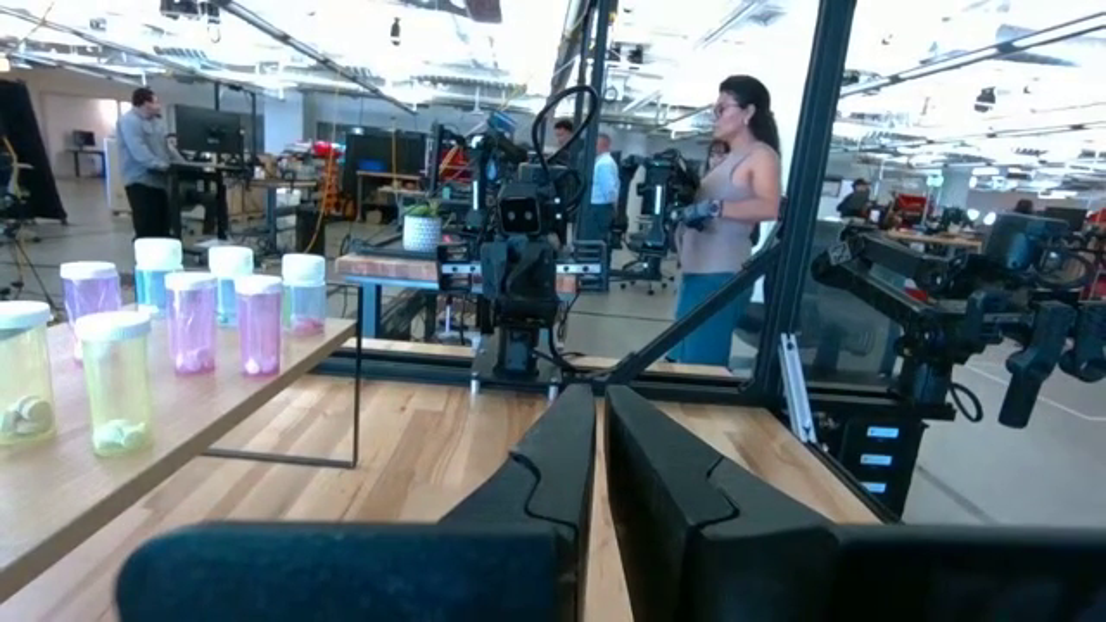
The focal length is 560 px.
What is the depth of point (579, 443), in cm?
7.9
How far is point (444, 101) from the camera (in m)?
4.374
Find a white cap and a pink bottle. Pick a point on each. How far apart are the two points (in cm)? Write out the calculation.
White cap: pixel (116, 325), depth ≈ 24.8 cm
Pink bottle: pixel (260, 287), depth ≈ 34.0 cm
Gap in the image plane ≈ 2.7 cm
Depth gap = 34.0 - 24.8 = 9.2 cm
Straight-line distance = √(gap in the image plane² + depth gap²) = √(2.7² + 9.2²) = 9.6 cm
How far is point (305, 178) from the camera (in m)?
4.404
